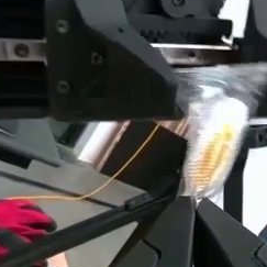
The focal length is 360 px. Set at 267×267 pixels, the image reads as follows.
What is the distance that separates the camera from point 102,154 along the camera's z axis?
364.0cm

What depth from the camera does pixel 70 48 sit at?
15.0 cm

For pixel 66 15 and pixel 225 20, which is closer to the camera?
pixel 66 15

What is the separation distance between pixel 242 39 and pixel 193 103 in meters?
0.084

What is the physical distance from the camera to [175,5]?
18.1cm

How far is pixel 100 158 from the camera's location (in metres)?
3.646

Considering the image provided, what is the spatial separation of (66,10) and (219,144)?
0.086 metres

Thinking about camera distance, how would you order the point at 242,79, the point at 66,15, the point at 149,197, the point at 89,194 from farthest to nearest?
the point at 89,194 → the point at 149,197 → the point at 66,15 → the point at 242,79

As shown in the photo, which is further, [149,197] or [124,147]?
[124,147]

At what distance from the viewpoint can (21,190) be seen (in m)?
2.544

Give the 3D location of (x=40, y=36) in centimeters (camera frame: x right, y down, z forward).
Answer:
(-4.1, -4.3, 16.4)

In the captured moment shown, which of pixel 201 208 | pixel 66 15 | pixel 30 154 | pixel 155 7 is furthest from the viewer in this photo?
pixel 30 154

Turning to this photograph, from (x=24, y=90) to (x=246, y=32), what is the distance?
0.106 m

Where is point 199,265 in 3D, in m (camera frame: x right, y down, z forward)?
(0.017, 0.033, 0.087)

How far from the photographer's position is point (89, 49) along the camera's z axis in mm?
151

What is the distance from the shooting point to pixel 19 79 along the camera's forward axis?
0.554ft

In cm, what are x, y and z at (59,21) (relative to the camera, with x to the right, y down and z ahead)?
(-2.9, -4.5, 14.7)

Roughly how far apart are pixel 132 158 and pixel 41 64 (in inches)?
130.98

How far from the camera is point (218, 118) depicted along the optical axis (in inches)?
3.98

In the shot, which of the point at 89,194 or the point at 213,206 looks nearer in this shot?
the point at 213,206

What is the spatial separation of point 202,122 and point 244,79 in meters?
0.029

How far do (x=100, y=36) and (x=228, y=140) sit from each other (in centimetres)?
6.3

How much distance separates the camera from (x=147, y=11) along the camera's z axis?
183 mm
